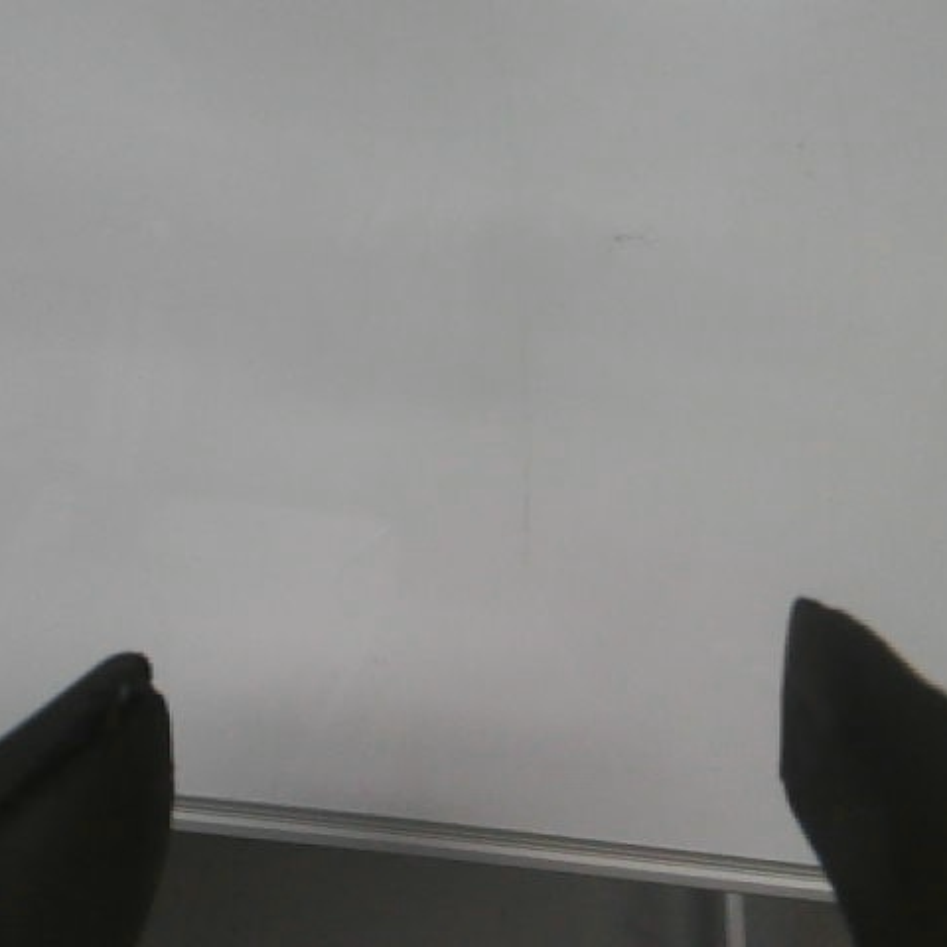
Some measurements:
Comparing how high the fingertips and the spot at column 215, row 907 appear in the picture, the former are higher.
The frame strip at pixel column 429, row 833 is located 11.3 inches from the end effector's fingertips.
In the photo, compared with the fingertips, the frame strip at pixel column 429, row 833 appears lower.
